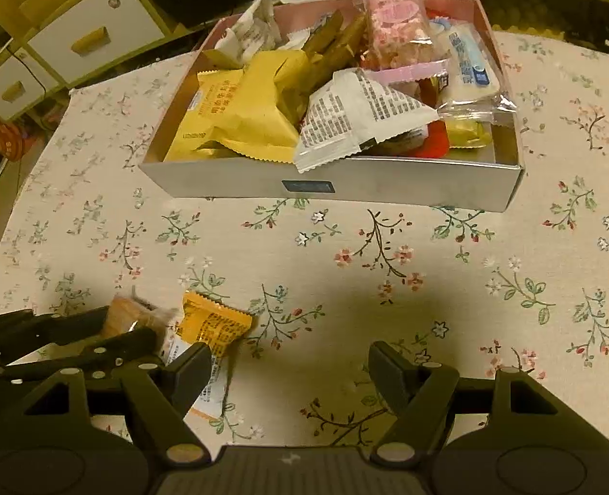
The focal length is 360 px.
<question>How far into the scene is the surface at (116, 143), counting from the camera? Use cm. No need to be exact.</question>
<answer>33 cm.</answer>
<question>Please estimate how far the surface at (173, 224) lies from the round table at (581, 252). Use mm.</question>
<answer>292 mm.</answer>
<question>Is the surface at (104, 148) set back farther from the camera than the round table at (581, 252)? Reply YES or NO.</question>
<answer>YES.</answer>
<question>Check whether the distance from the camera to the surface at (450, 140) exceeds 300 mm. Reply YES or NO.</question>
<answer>NO.</answer>
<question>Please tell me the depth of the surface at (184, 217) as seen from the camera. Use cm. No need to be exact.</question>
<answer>27 cm.</answer>
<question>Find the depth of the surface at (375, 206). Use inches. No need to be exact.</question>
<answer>9 in.</answer>
